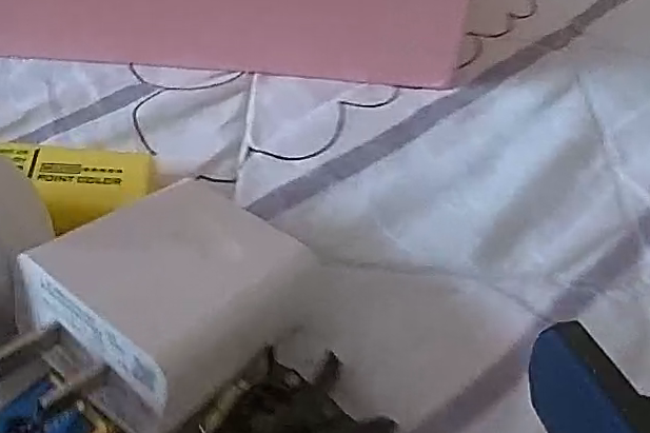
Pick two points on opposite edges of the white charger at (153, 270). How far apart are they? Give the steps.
Actual size ~ 3.9 cm
Opposite edges: (106, 216), (241, 371)
Size in the image = sqrt((241 - 106)**2 + (371 - 216)**2) = 206 px
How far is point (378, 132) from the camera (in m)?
0.176
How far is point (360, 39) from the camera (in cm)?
18.0
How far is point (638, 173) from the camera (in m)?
0.162
